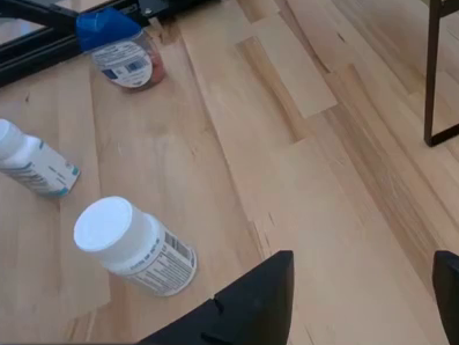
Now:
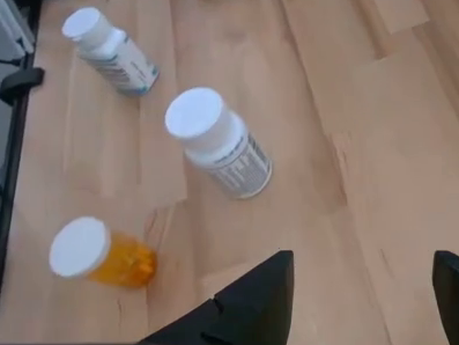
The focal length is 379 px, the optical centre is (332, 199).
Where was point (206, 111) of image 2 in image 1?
[115, 221]
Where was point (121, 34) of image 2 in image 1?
[36, 140]
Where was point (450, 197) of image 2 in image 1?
[369, 271]
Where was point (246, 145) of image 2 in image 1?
[164, 245]
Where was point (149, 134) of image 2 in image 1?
[70, 237]
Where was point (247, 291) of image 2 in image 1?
on the gripper
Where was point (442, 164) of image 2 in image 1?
[359, 240]
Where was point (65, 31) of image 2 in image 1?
out of view
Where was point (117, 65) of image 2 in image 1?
[32, 171]
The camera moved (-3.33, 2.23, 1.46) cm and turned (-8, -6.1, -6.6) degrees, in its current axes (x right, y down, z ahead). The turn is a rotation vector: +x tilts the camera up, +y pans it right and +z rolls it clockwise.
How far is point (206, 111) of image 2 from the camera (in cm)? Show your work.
Match in image 1: (115, 221)
Lens distortion: small
Without the rotation = (115, 221) rotated by (8, 6.1, 6.6) degrees = (167, 147)
Parallax in x = 167 - 206 = -39 px
Pixels from centre = 167 - 332 = -165 px
Depth = (focal length · move right - pixels from centre · move ahead) / parallax = (379 · (-3.33) - (-165) · 1.46) / (-39) = (-1262.07 - (-240.9)) / (-39) = -1021.17 / (-39) = 26.2 cm
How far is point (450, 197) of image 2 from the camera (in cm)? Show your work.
Match in image 1: (369, 271)
Lens distortion: small
Without the rotation = (369, 271) rotated by (8, 6.1, 6.6) degrees = (404, 224)
Parallax in x = 404 - 450 = -46 px
Pixels from centre = 404 - 332 = 72 px
Depth = (focal length · move right - pixels from centre · move ahead) / parallax = (379 · (-3.33) - 72 · 1.46) / (-46) = (-1262.07 - 105.12) / (-46) = -1367.19 / (-46) = 29.7 cm
